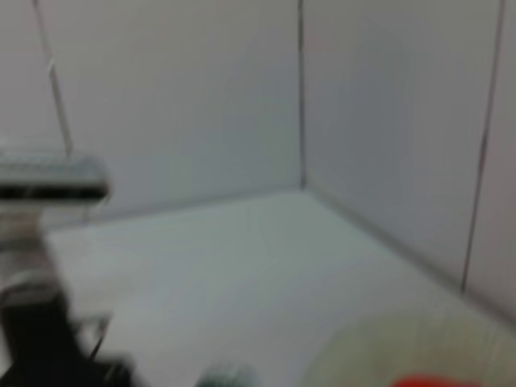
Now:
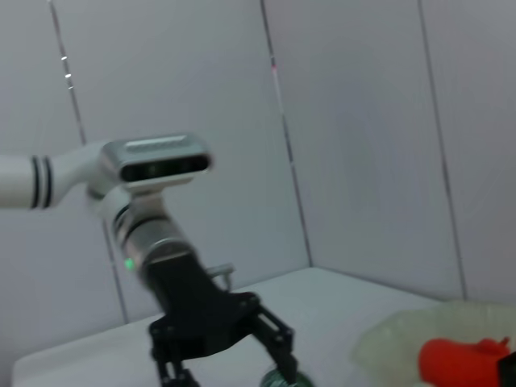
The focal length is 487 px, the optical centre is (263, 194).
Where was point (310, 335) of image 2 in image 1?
[275, 299]
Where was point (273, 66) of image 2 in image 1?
out of view
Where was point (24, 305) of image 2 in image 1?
out of view
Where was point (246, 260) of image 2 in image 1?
[230, 171]
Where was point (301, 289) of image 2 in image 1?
[284, 221]
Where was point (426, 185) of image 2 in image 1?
[454, 148]
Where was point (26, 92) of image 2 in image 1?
out of view
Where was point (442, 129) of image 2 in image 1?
[496, 87]
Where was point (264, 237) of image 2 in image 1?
[255, 149]
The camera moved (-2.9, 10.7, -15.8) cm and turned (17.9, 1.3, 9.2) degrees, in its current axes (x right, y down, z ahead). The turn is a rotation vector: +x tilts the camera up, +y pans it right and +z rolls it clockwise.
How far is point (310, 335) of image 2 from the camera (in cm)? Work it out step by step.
Same point in image 1: (275, 299)
Lens distortion: small
Corrected for the turn = (275, 299) rotated by (-17.9, -1.3, -9.2) degrees = (297, 472)
Disparity in y = 472 - 335 = 137 px
Pixels from centre = 472 - 194 = 278 px
Depth = (focal length * move down - pixels from centre * move ahead) / disparity = (487 * 10.7 - 278 * (-15.8)) / 137 = (5210.9 - (-4392.4)) / 137 = 9603.3 / 137 = 70.1 cm
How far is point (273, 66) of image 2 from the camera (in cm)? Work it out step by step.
Same point in image 1: out of view, so can't triangulate
Depth ~ 102.1 cm
